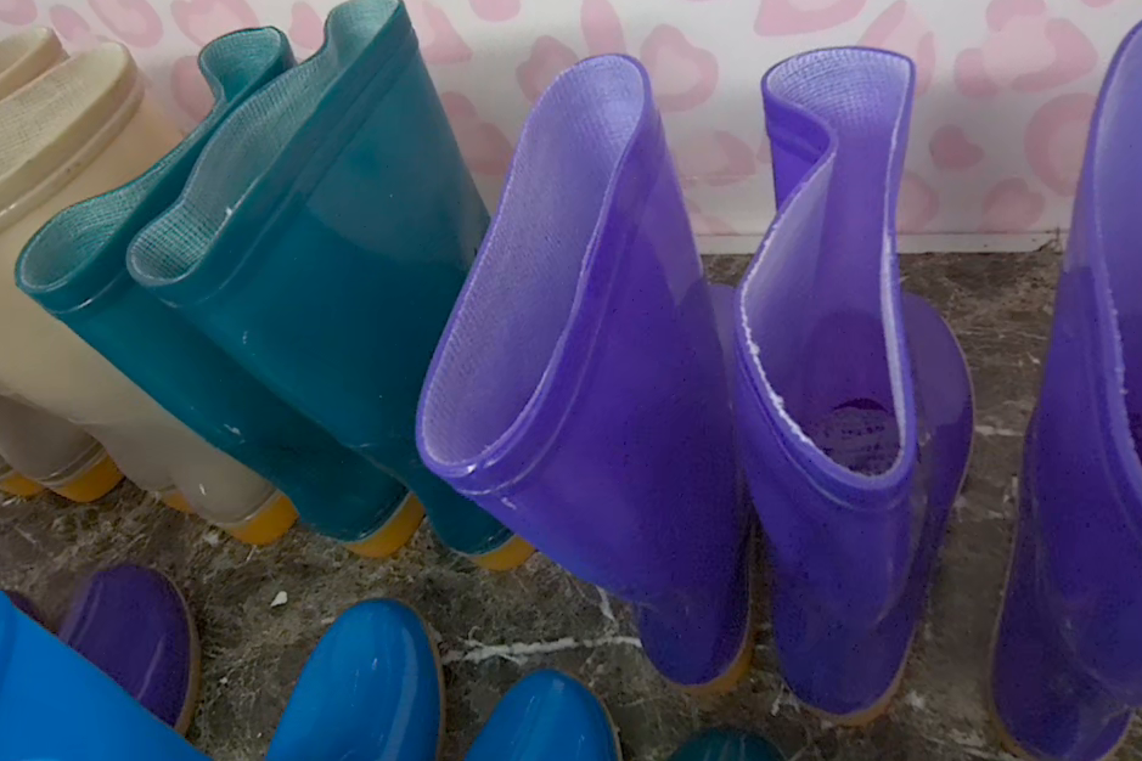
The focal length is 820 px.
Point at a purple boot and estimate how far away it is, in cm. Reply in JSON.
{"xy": [866, 497], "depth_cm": 18.6}
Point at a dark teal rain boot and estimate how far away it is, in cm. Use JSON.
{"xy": [315, 238], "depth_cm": 32.6}
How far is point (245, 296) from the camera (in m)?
0.305
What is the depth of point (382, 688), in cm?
42.8
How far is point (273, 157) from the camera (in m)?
0.309
